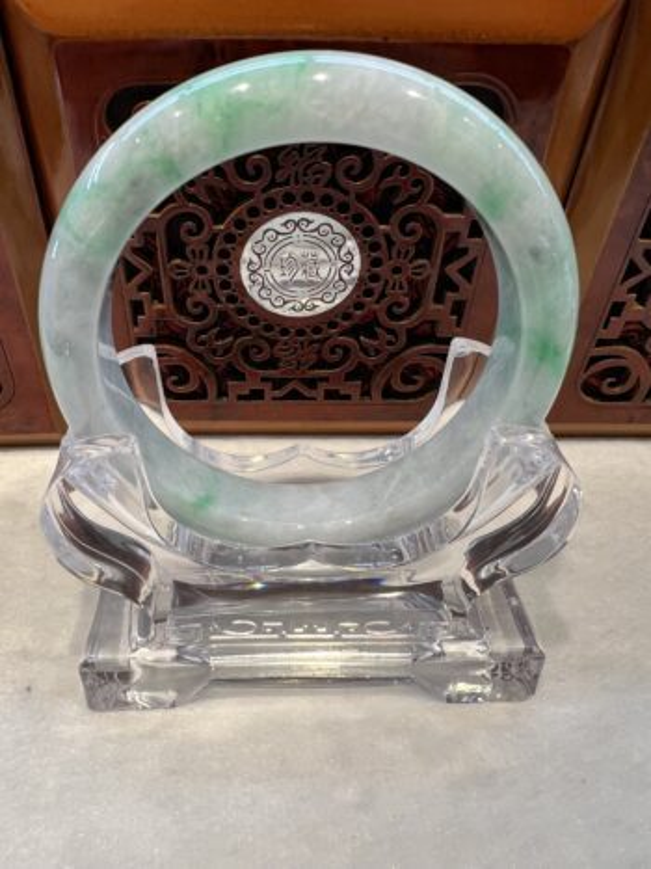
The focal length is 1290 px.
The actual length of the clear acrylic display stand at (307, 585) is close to 7.4 cm.
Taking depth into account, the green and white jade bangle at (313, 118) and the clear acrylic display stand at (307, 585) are 7.1 cm apart.
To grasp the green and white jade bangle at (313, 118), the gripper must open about 7.0 cm.
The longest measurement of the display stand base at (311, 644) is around 6.7 cm.
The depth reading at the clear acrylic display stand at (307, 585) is 19.6 cm.
